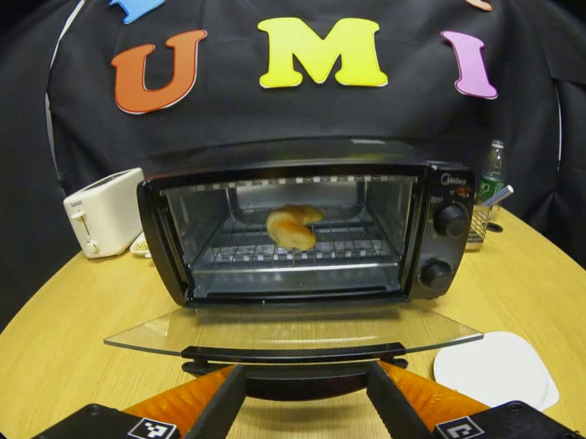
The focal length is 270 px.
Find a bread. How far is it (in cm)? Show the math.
Location: (290, 227)
Opposite edges: (267, 219), (313, 231)
Size in the image = √((313 − 267)² + (231 − 219)²) = 48 px
Actual size ≈ 6.1 cm
Depth = focal length × actual size / size in the image = 270 × 6.1 / 48 = 34.3 cm
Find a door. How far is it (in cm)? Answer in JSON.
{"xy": [293, 334], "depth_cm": 28.8}
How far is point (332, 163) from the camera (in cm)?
22.1
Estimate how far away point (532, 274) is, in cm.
33.6
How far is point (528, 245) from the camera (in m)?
0.42
